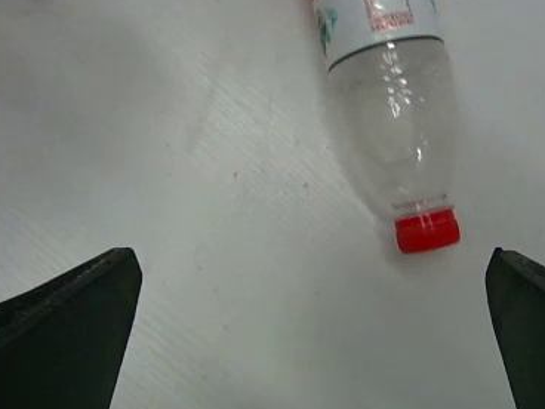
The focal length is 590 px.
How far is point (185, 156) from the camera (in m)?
0.322
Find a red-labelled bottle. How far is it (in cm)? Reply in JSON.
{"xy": [376, 49], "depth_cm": 27.7}
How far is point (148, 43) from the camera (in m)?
0.328
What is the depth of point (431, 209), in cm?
29.9
